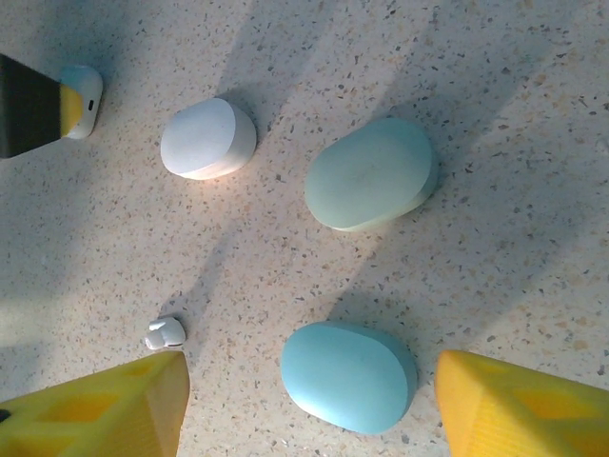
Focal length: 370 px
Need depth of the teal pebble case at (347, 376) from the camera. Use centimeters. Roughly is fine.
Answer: 15
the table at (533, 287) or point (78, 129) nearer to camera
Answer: table at (533, 287)
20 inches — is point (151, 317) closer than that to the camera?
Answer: Yes.
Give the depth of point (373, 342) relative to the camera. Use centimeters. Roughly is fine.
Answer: 15
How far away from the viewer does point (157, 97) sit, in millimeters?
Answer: 270
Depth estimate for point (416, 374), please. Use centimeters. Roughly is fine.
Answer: 16
